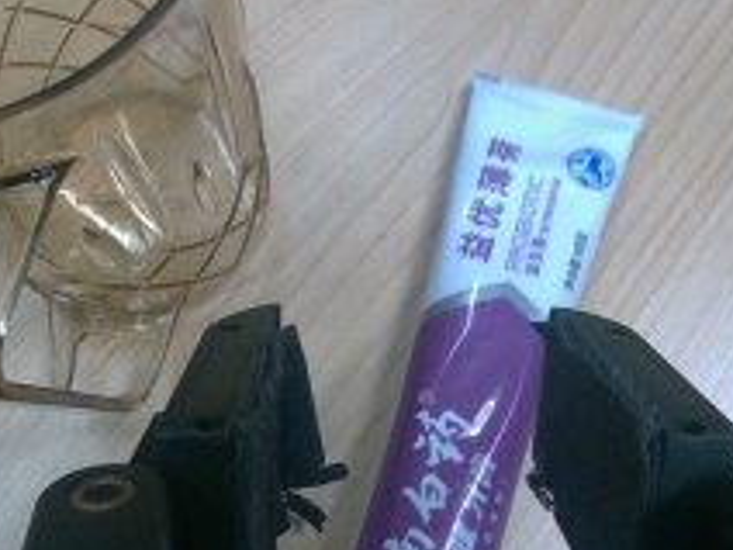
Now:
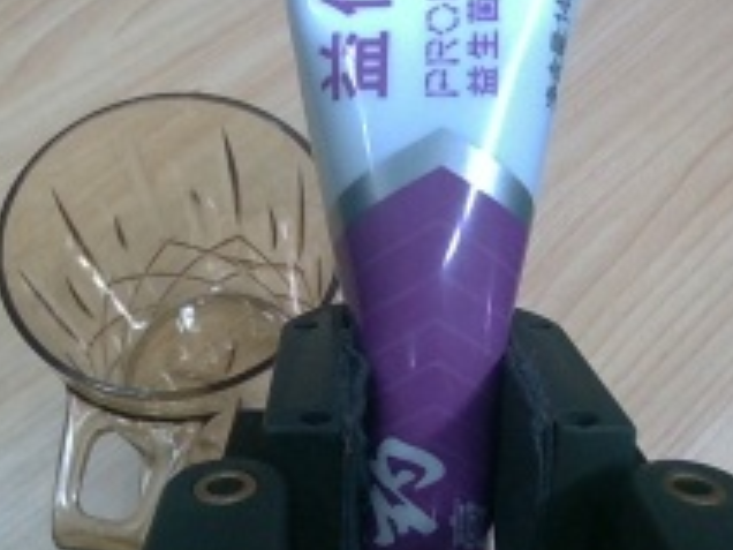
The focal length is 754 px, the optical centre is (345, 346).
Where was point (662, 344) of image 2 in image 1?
[679, 60]
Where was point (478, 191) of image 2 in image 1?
moved
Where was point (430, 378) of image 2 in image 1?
moved
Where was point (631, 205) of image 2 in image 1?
out of view
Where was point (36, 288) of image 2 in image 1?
out of view
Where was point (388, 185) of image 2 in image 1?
moved
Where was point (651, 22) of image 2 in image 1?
out of view
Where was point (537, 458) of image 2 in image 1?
on the gripper
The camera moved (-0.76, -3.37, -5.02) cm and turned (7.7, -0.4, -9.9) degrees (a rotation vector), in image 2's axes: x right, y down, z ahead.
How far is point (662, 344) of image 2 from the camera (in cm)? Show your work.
Match in image 1: (679, 60)
Lens distortion: small
With the camera's turn undone = (679, 60) rotated by (-7.7, 0.4, 9.9) degrees = (708, 229)
Parallax in y = 229 − 344 = -115 px
Pixels from centre = 229 − 346 = -117 px
Depth = (focal length × move down − pixels from centre × move ahead) ÷ parallax = (754 × (-3.37) − (-117) × (-5.02)) ÷ (-115) = (-2540.98 − 587.34) ÷ (-115) = -3128.32 ÷ (-115) = 27.2 cm
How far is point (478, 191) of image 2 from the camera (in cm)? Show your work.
Match in image 1: it moved, so can't triangulate
Estimated depth ≈ 8.0 cm
